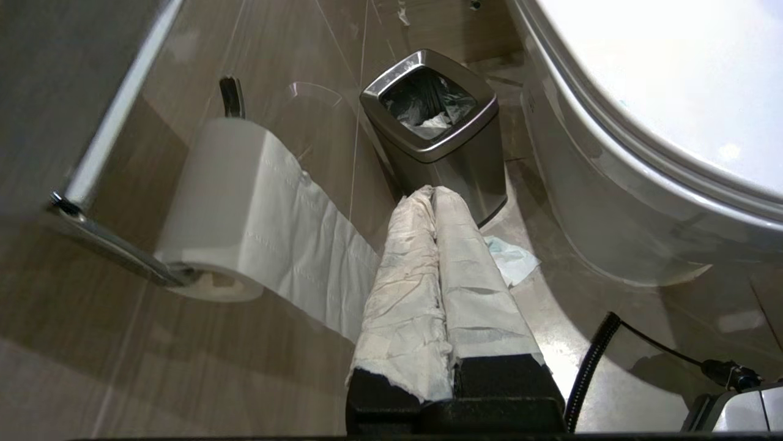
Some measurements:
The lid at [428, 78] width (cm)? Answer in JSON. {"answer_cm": 19.0}
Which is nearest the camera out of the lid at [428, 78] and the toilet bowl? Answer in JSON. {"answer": "toilet bowl"}
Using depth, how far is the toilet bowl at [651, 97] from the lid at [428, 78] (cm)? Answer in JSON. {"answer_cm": 47.3}
